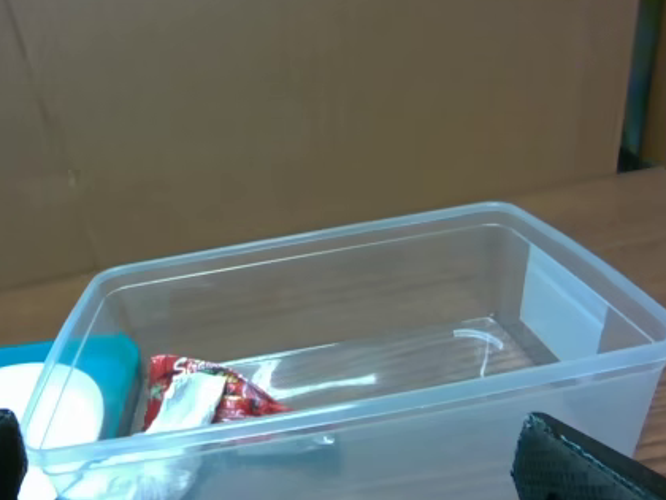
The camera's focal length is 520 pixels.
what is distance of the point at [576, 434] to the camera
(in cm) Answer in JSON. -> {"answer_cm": 8.8}
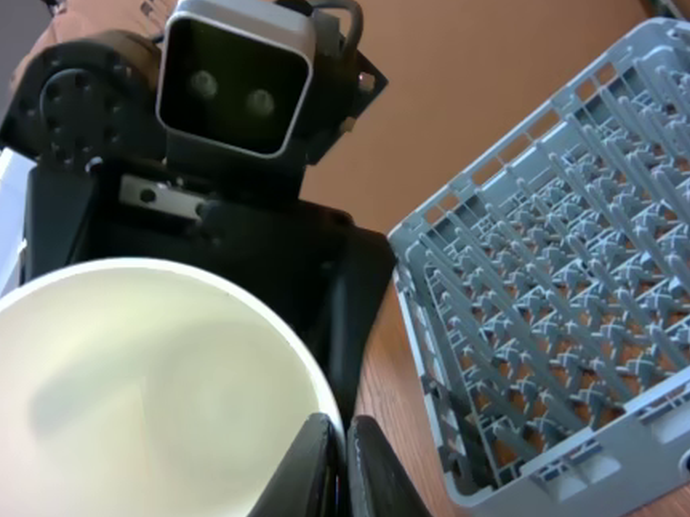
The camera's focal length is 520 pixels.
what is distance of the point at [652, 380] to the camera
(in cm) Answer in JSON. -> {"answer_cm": 48.3}
